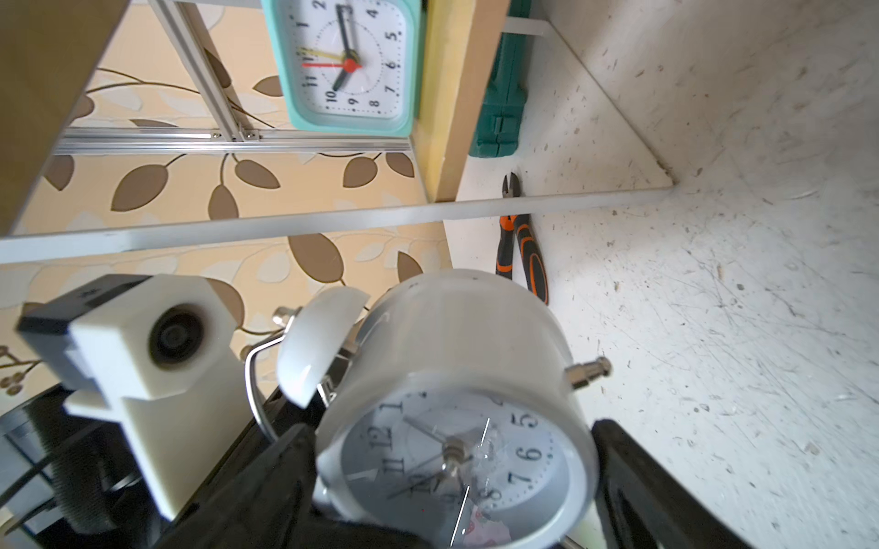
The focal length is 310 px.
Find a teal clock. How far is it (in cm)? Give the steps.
Location: (346, 48)
Endpoints: (278, 68), (418, 68)
Apparent size = 418 − 278 = 140 px
True size ≈ 5.8 cm
Distance = focal length × true size ÷ apparent size = 310 × 5.8 ÷ 140 = 12.8 cm
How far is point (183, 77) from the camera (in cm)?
54.2
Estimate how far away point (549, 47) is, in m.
0.293
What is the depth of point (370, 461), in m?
0.086
